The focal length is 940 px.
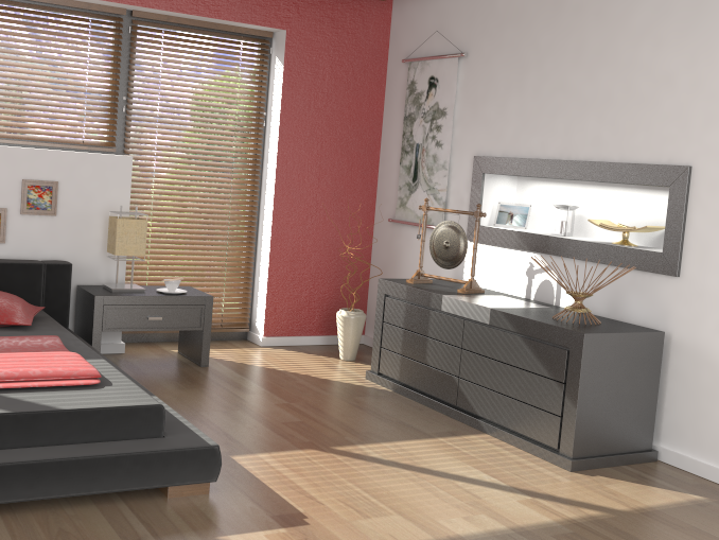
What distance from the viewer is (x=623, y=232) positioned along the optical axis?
4801mm

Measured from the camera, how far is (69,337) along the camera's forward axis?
4535mm

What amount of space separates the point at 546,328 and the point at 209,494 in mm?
1724

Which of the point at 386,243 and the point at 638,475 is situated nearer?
the point at 638,475

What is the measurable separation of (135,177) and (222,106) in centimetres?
74

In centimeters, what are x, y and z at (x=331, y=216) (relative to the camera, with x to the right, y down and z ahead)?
(-19, -37, 647)

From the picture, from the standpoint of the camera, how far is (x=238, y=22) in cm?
595

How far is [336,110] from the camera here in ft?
20.9

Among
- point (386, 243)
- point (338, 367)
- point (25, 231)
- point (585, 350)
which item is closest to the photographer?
point (585, 350)

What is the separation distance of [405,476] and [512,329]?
100 centimetres

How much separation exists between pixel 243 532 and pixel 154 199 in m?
3.33

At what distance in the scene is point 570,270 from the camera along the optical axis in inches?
196

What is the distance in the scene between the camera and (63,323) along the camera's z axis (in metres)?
5.35

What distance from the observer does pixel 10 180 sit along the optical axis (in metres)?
5.27

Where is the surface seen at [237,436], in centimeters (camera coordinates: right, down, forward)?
(-55, 74, 422)

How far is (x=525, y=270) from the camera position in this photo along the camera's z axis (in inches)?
208

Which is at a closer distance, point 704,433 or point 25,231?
point 704,433

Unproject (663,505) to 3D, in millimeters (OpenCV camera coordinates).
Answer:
(1210, 937, 3797)

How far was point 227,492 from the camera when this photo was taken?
3.51 metres

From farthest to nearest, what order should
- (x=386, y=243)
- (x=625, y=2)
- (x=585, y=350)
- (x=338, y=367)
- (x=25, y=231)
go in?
(x=386, y=243)
(x=338, y=367)
(x=25, y=231)
(x=625, y=2)
(x=585, y=350)

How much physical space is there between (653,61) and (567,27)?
656 mm

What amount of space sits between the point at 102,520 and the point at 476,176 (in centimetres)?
325

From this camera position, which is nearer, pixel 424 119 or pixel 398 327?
pixel 398 327
